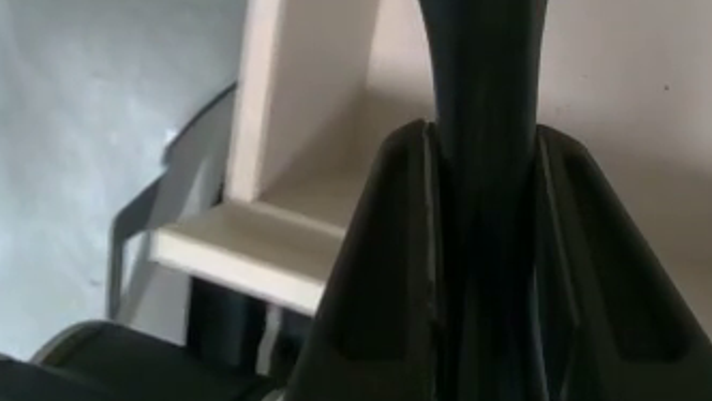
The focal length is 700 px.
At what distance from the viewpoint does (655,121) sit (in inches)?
16.88

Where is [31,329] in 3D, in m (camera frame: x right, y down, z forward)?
(-0.552, 0.219, 1.280)

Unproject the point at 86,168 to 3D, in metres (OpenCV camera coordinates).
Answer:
(-0.409, -0.051, 1.124)

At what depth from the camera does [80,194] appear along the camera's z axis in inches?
45.11

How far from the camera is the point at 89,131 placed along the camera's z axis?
3.612 feet

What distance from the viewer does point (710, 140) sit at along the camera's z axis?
418 mm

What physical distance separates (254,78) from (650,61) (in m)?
0.24

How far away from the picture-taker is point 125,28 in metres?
1.02

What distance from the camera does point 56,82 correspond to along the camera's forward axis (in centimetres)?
110.2

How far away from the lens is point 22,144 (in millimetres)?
1168

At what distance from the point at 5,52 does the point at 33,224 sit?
277mm

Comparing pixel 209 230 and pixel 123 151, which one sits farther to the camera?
pixel 123 151

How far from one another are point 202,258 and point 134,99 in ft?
2.42

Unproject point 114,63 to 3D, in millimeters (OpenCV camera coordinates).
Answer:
(-345, -199, 1044)

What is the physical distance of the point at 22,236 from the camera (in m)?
1.23

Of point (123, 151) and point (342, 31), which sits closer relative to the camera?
point (342, 31)

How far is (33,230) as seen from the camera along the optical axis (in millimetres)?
1210

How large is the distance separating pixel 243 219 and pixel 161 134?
691 millimetres

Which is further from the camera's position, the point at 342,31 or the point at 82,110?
the point at 82,110

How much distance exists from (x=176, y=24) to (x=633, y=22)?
712 millimetres

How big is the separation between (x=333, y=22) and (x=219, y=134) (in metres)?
0.32
